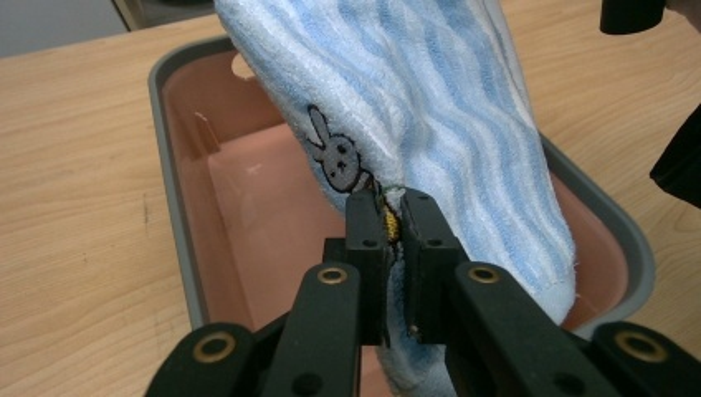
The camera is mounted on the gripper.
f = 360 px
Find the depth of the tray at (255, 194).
28.3 cm
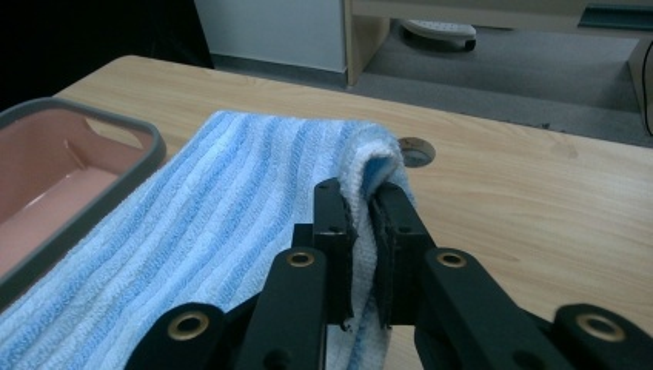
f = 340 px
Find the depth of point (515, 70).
152.5 cm
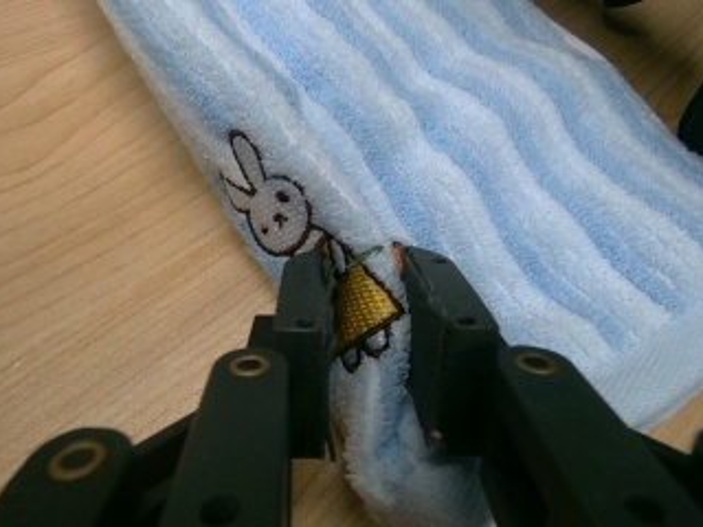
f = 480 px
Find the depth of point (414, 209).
11.3 cm
